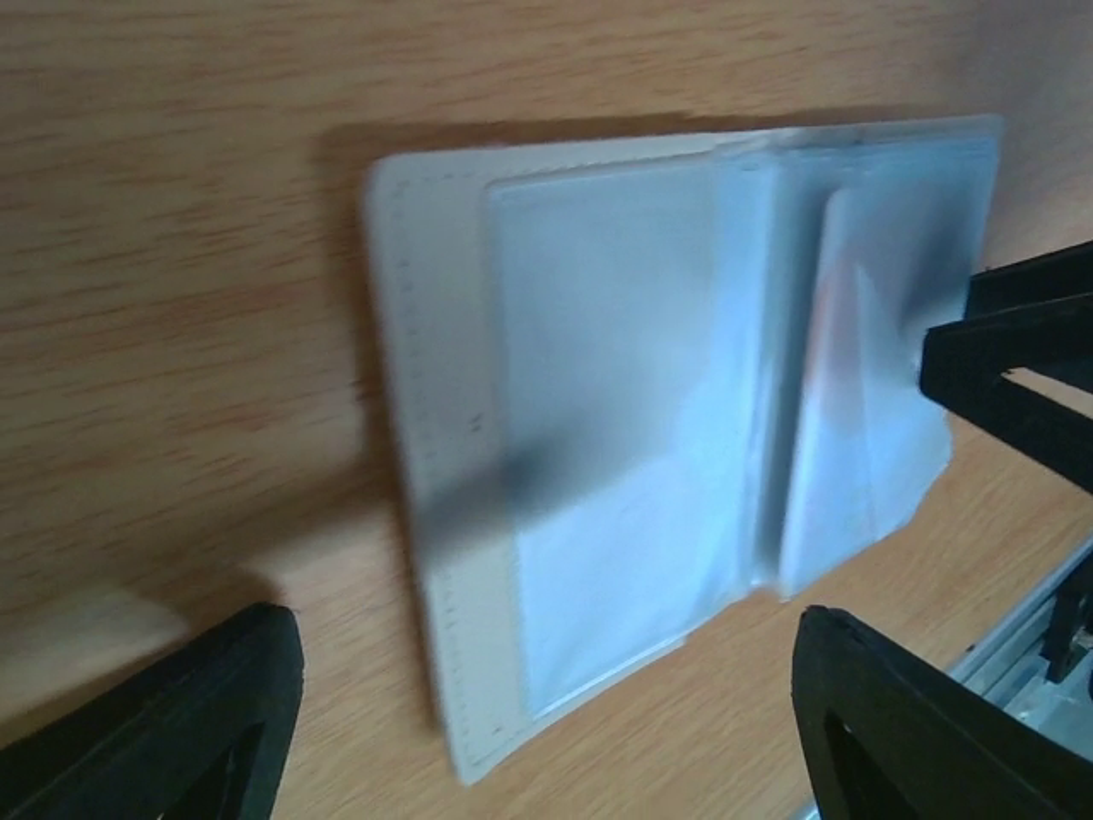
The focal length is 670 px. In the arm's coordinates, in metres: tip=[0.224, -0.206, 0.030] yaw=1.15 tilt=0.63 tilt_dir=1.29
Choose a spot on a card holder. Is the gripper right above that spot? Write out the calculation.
Card holder: at (627, 357)
Where the gripper would land: (482, 579)
Error right in the picture: about 0.028 m
Error up in the picture: about 0.033 m
Picture right, in the arm's axes = (cos(yaw), sin(yaw)) = (cos(1.15), sin(1.15)) = (0.408, 0.913)
Picture up, in the arm's axes = (-sin(yaw), cos(yaw)) = (-0.913, 0.408)
Move = error right * picture right + error up * picture up = 0.028 * (0.408, 0.913) + 0.033 * (-0.913, 0.408) = (-0.019, 0.039) m
New position = tip + move = (0.224, -0.206) + (-0.019, 0.039) = (0.205, -0.167) m
Distance to move = sqrt((-0.019)^2 + 0.039^2) = 0.043 m
Lined up (within 0.02 m)? 0.043 >= 0.02, so no
